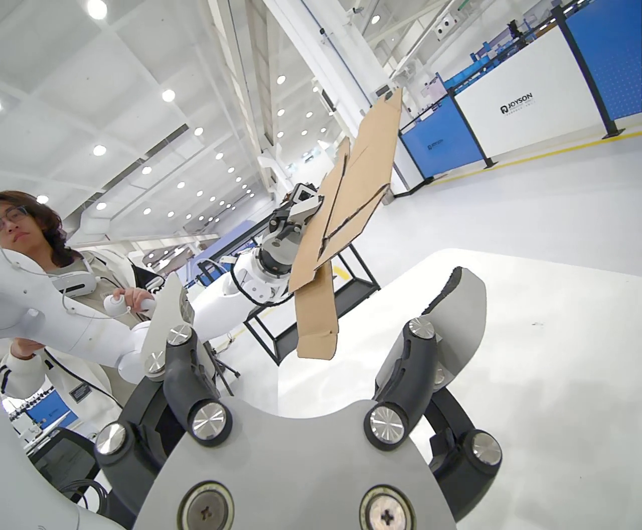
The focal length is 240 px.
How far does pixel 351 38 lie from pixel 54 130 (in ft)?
12.58

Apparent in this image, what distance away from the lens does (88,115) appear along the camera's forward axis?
9.312 ft

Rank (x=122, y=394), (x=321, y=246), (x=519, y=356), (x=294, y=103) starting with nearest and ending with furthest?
(x=321, y=246), (x=519, y=356), (x=122, y=394), (x=294, y=103)

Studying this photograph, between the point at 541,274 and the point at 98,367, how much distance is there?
941mm

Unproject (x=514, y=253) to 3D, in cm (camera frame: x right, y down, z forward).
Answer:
(136.8, -2.8, 147.0)

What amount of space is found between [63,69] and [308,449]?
12.661 ft

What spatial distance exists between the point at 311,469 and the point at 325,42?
392.5cm

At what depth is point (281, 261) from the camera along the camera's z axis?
1.177 feet

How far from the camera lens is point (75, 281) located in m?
0.62

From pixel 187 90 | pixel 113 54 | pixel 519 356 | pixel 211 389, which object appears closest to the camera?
pixel 211 389

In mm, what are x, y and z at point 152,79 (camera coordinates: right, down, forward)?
(-2017, -2362, 3044)

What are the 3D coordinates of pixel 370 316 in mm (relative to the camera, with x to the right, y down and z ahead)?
(162, 150, 602)

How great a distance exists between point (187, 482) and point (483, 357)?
16.06 inches

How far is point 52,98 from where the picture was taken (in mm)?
2380

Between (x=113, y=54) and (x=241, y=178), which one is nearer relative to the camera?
(x=113, y=54)

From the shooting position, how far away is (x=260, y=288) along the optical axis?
39.9 cm

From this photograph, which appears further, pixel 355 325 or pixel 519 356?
pixel 355 325

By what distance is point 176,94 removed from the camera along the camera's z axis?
350.2 cm

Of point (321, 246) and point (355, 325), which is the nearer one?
point (321, 246)

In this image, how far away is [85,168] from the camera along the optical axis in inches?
134.17

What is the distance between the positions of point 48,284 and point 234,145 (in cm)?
570.8

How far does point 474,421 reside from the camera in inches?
10.56

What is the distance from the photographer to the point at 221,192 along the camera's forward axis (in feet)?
17.78
